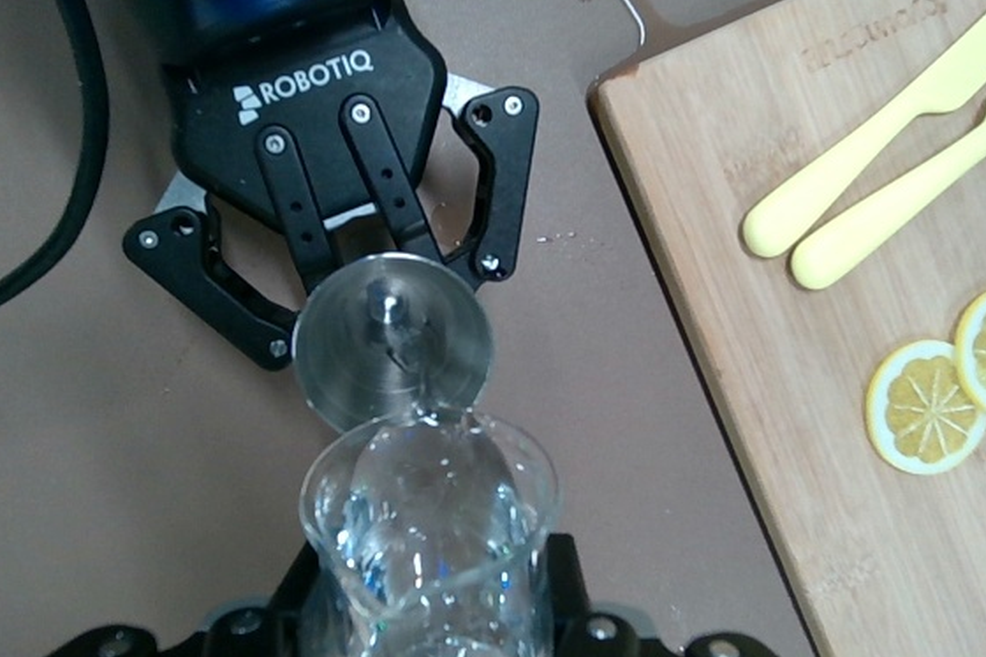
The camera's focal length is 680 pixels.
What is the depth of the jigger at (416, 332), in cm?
15.5
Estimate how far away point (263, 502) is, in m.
0.280
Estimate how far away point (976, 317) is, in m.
0.288
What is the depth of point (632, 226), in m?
0.290
